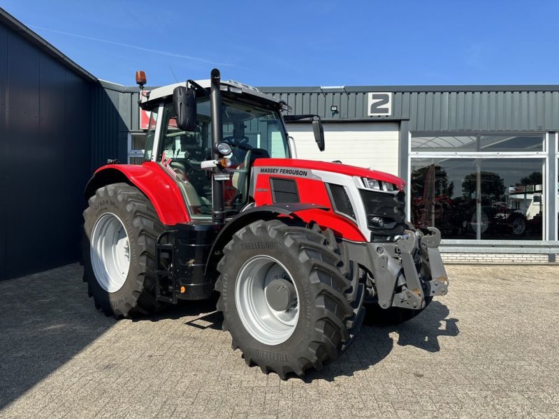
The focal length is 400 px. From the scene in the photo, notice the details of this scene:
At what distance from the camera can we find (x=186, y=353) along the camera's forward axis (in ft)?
11.9

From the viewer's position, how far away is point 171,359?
3475 millimetres

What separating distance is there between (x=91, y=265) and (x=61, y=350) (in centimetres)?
136

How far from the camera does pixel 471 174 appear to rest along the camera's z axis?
33.3 feet

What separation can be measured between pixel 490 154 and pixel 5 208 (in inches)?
401

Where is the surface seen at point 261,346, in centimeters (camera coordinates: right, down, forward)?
(-14, 108, 316)

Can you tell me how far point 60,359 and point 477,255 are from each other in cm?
863

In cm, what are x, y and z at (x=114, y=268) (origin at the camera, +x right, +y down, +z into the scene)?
(-202, 72, 488)

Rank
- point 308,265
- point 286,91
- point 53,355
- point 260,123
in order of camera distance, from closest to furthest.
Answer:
point 308,265 < point 53,355 < point 260,123 < point 286,91

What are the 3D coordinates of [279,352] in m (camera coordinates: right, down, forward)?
(0.00, 1.09, 3.04)

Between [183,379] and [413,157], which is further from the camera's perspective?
[413,157]

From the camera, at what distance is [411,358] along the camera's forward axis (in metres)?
3.62

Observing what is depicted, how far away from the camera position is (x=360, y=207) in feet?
11.0

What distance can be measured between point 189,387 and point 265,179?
6.45 feet

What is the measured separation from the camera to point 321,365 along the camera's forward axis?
9.54ft

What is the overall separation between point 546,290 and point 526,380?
4.26 m

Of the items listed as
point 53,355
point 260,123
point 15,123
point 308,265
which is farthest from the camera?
point 15,123

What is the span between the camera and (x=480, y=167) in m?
10.0

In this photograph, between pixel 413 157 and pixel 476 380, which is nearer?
pixel 476 380

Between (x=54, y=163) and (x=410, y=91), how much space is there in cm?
795

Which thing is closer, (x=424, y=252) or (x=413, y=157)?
(x=424, y=252)

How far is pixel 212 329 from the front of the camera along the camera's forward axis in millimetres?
4293

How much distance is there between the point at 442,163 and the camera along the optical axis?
9945mm
